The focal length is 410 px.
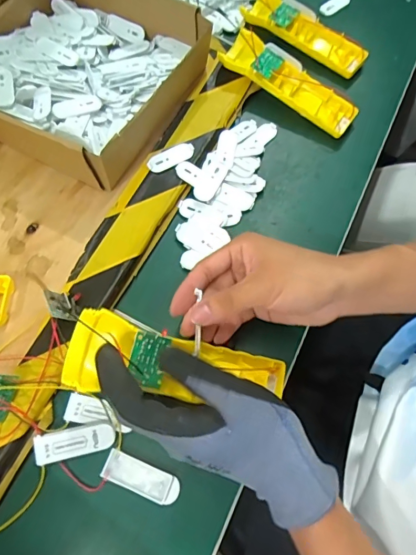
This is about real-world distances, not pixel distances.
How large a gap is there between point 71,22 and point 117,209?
0.798 ft

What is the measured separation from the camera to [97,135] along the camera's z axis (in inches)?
15.30

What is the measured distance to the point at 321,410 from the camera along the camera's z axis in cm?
44.6

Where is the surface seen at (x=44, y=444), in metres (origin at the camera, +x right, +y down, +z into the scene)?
(-0.122, 0.122, 0.332)

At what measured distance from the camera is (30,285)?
1.231 ft

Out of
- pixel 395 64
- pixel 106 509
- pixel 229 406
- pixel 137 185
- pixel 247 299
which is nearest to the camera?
pixel 229 406

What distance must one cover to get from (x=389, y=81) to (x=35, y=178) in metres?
0.425

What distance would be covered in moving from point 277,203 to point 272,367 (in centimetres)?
16.4

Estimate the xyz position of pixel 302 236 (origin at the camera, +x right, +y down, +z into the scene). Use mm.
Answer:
(94, -42, 406)

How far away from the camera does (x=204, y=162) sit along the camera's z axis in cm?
42.3

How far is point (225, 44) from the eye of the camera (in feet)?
1.573

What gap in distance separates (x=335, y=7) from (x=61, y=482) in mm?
614

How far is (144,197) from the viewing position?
40.4 centimetres

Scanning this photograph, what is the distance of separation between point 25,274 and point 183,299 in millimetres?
156

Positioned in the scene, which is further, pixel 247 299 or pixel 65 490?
pixel 65 490

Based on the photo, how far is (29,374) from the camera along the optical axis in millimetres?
349

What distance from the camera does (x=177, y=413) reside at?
0.916 feet

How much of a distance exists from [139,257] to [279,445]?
0.642 ft

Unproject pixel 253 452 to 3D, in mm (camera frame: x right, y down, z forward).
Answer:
(29, 108, 278)

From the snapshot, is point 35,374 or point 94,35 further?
point 94,35

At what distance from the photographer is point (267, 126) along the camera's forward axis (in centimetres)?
44.3

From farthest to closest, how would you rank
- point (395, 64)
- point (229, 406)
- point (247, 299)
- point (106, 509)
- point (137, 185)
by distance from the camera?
point (395, 64), point (137, 185), point (106, 509), point (247, 299), point (229, 406)

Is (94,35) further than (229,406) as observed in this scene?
Yes
